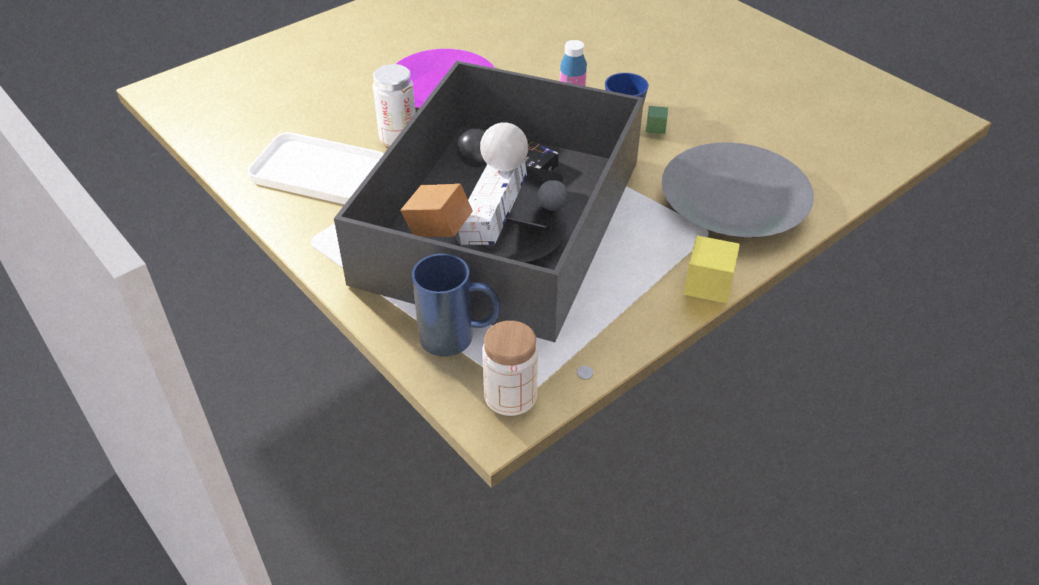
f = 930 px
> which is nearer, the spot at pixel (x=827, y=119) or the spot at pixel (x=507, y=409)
The spot at pixel (x=507, y=409).
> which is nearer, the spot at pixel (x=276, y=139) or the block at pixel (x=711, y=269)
The block at pixel (x=711, y=269).
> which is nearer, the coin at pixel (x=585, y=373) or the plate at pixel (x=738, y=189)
The coin.
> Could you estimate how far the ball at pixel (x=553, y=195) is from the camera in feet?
Maybe 4.2 feet.
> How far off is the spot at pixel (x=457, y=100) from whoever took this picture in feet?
About 4.8 feet.
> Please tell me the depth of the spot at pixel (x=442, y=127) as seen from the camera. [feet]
About 4.7 feet.
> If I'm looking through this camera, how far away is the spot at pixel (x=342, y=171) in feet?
About 4.7 feet.
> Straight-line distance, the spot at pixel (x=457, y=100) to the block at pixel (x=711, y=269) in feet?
The distance is about 1.7 feet.
